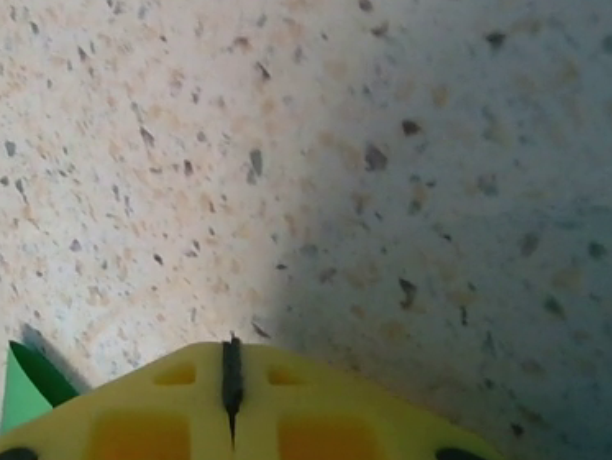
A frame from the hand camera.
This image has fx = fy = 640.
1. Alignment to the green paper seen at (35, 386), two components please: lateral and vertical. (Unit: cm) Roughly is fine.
left 4, down 4
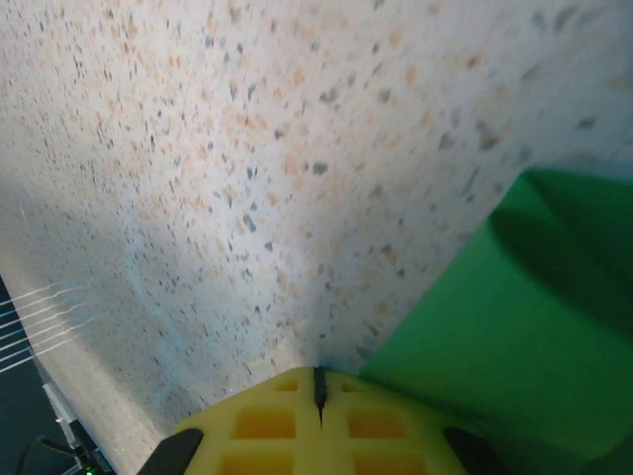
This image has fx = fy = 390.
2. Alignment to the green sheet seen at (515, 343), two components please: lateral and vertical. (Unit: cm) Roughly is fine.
right 3, up 3
